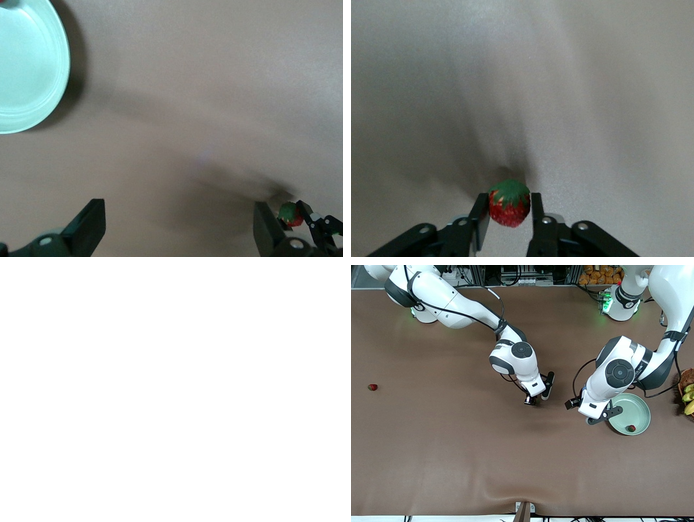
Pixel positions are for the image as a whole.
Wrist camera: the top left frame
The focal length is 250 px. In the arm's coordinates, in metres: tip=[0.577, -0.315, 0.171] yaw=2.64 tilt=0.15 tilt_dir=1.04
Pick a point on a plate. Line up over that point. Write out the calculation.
Plate: pixel (24, 71)
Going straight down, the gripper lands at: (188, 135)
Offset right in the image: about -0.200 m
Offset up in the image: about 0.089 m
Image right, in the arm's axes = (cos(yaw), sin(yaw)) = (cos(2.64), sin(2.64)) = (-0.877, 0.481)
Image up, in the arm's axes = (-sin(yaw), cos(yaw)) = (-0.481, -0.877)
Move = offset right * image right + offset up * image up = -0.200 * (-0.877, 0.481) + 0.089 * (-0.481, -0.877) = (0.133, -0.174) m
New position = tip + move = (0.577, -0.315) + (0.133, -0.174) = (0.710, -0.489) m
Length of the move = sqrt(0.133^2 + (-0.174)^2) = 0.219 m
Lined up before the move (within 0.02 m)? 0.219 >= 0.02, so no
